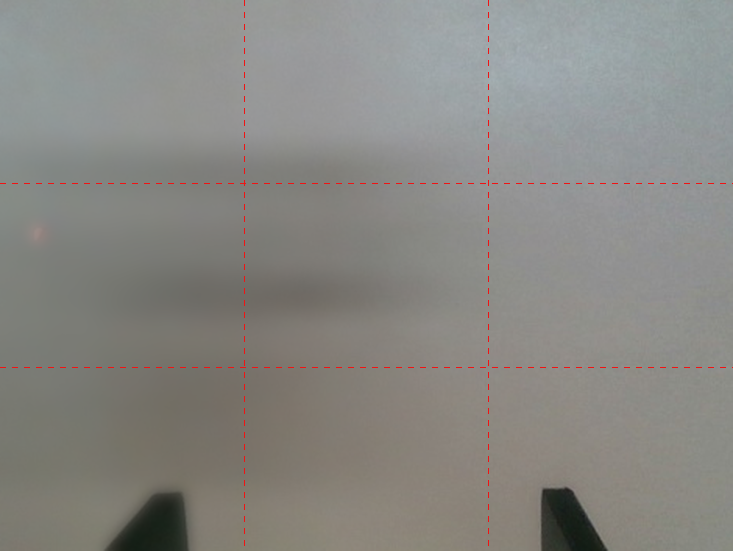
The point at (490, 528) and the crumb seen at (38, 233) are 50 cm apart.
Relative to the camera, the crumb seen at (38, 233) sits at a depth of 54 cm.
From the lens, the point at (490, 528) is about 59 cm away.
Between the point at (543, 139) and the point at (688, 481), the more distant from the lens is the point at (688, 481).
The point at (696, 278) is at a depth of 50 cm.
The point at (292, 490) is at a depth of 59 cm.
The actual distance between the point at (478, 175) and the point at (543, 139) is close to 6 cm.
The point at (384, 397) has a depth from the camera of 56 cm.
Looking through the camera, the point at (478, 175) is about 49 cm away.
